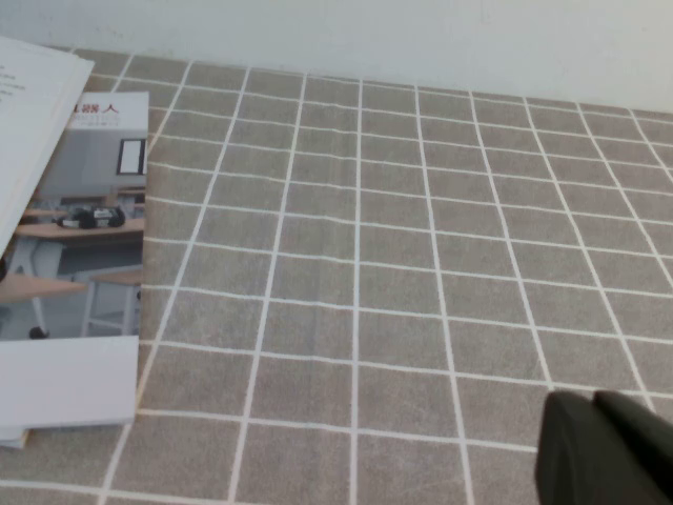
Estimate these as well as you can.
When pixel (305, 401) and pixel (608, 416) are compared by camera distance, the farther is pixel (305, 401).
For pixel (122, 98) versus pixel (93, 348), the deeper object is pixel (122, 98).
Of pixel (450, 341) and pixel (525, 449), the one sitting further away is pixel (450, 341).
The depth of pixel (15, 43) is 18.7 inches.
The distance separating pixel (93, 348) and pixel (608, 416) is roughly 9.7 inches.
The actual distance between pixel (450, 341) and pixel (122, 98) is close to 11.8 inches.
